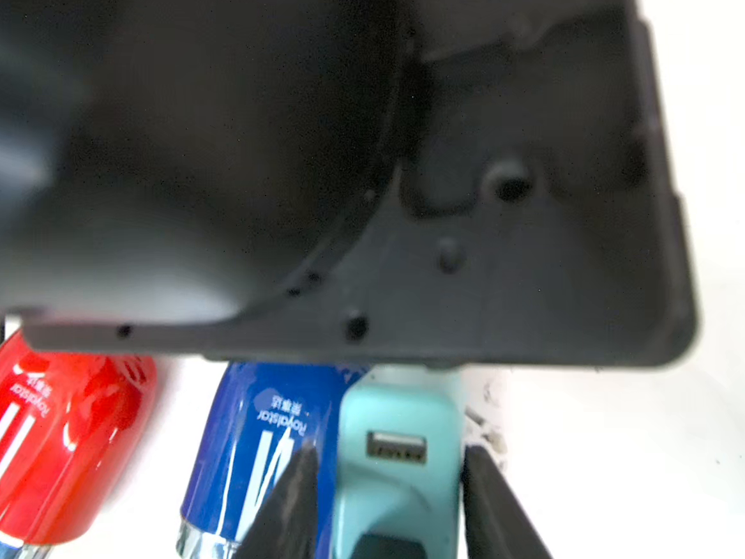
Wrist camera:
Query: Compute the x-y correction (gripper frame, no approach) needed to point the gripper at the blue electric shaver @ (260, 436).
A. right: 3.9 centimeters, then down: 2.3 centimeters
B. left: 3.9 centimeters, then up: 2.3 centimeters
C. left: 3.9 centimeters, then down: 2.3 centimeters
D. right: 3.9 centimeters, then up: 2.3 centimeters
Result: C. left: 3.9 centimeters, then down: 2.3 centimeters
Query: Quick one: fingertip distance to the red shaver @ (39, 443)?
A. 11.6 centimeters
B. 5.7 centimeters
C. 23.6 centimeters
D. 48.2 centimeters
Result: A. 11.6 centimeters
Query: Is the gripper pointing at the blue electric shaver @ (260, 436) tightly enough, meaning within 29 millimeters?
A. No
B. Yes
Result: A. No
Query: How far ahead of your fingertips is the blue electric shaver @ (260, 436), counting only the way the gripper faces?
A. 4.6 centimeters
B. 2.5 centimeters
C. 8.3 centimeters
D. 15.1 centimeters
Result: B. 2.5 centimeters
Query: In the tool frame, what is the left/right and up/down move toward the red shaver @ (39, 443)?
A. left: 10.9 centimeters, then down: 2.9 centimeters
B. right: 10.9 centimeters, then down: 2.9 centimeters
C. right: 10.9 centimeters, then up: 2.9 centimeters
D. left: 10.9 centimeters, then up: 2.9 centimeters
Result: A. left: 10.9 centimeters, then down: 2.9 centimeters
